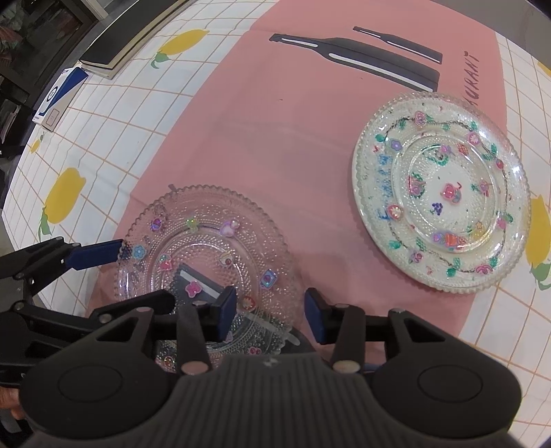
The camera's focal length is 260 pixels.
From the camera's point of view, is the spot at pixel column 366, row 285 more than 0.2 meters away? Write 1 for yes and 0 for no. 0
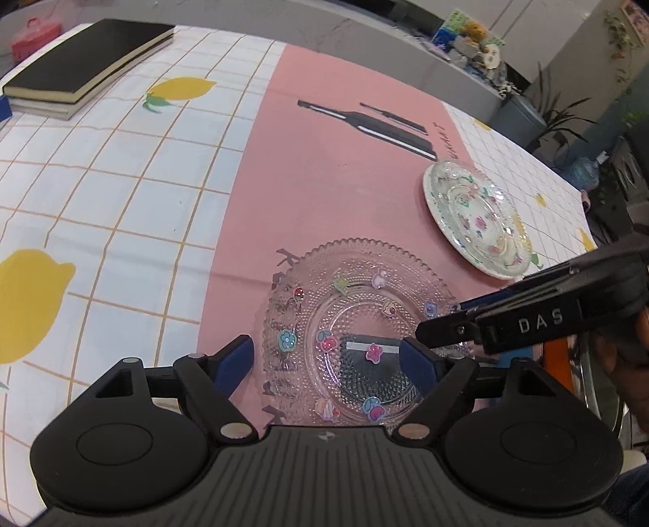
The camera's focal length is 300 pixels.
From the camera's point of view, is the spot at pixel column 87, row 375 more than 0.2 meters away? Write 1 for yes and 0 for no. 0
